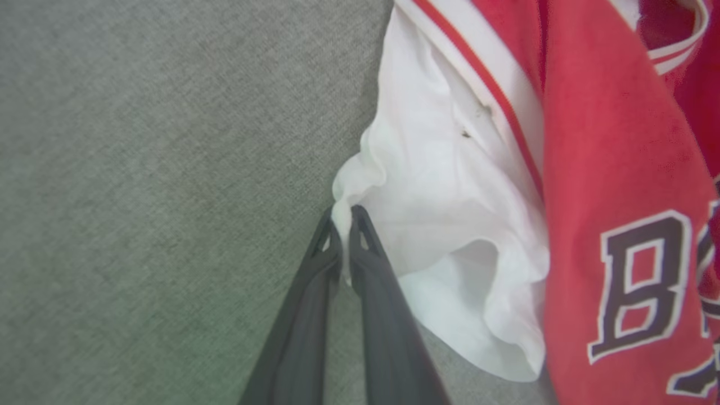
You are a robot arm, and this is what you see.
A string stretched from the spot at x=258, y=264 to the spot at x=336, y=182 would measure 4.2 cm.
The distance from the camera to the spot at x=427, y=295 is 10.2 cm.
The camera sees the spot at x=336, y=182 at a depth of 10.6 cm.
